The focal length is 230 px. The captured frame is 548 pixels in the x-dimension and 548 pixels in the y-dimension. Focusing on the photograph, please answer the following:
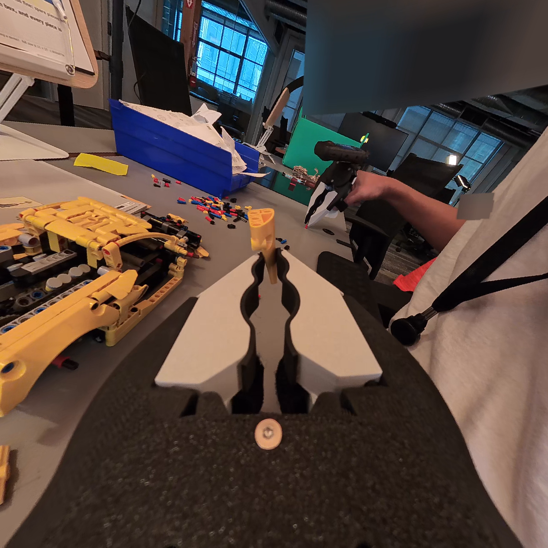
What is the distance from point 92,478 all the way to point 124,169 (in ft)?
1.831

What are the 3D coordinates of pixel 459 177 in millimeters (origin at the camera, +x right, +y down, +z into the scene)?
(3374, -1753, 4184)

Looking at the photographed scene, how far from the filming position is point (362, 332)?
0.079 metres

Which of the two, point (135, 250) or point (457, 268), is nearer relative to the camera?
point (135, 250)

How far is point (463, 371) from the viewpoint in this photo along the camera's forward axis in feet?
0.633

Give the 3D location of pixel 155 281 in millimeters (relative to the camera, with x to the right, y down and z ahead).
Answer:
(-125, 8, 242)

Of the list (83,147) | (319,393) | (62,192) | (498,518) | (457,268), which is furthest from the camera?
(83,147)

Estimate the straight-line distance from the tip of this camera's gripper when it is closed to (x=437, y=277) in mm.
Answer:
251

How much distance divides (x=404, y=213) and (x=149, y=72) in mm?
1354

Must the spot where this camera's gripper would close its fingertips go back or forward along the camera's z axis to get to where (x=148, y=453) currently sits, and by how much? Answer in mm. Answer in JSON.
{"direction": "back", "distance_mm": 106}

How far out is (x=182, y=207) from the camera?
420mm

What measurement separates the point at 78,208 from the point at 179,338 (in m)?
0.189

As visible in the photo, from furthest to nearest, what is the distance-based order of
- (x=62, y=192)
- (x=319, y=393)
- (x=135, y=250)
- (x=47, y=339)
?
1. (x=62, y=192)
2. (x=135, y=250)
3. (x=47, y=339)
4. (x=319, y=393)

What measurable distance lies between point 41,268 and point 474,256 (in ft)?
1.260

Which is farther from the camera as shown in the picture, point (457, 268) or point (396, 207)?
point (396, 207)

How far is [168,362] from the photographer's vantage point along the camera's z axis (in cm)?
6.9

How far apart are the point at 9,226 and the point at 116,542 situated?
0.239m

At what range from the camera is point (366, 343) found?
75 mm

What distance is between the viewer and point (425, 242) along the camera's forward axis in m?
4.027

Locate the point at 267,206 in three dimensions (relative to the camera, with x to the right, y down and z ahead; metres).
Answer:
(-0.016, -0.181, 0.613)

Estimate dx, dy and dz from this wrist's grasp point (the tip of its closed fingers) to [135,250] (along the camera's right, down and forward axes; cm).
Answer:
(-14.2, -1.0, 8.4)

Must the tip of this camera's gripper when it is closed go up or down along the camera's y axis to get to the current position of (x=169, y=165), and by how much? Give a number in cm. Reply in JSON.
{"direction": "up", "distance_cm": 22.8}

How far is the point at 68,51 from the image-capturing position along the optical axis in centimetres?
35.0

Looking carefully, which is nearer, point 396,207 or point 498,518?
point 498,518

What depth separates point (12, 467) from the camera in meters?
0.114

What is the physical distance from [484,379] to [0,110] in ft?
2.361

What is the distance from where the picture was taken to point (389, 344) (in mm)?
75
